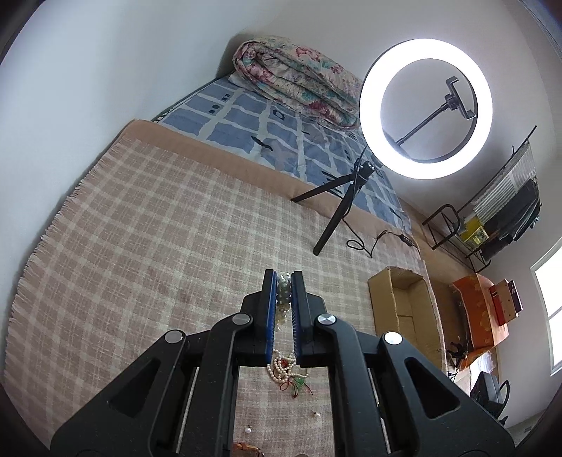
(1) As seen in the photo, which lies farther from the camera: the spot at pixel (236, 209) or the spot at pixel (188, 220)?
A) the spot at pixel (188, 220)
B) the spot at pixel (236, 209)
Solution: B)
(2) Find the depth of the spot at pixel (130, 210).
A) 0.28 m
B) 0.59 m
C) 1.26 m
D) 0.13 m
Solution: A)
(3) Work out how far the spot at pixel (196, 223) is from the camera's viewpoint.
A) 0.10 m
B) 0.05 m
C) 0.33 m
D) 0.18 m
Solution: C)
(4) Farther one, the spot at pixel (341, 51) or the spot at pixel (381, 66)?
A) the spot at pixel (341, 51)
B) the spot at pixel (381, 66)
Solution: A)
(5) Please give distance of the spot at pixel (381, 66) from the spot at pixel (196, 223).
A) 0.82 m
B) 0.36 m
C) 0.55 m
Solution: B)
